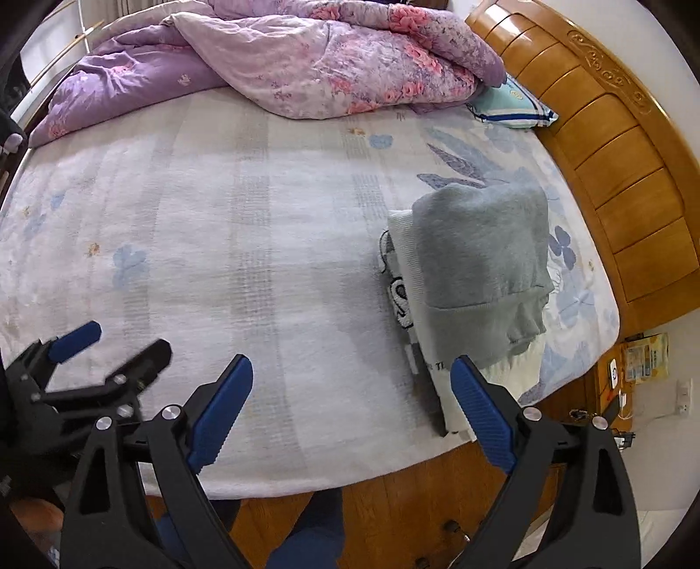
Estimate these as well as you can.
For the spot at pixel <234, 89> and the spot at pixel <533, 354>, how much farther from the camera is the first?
15.7 cm
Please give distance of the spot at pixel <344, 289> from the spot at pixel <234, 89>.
62.5 cm
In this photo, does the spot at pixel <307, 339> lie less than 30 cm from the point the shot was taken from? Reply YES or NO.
NO
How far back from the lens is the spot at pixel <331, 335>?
41.1 cm
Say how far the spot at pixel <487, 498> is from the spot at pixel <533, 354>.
100.8 cm
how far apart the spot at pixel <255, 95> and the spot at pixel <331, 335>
58.6 cm
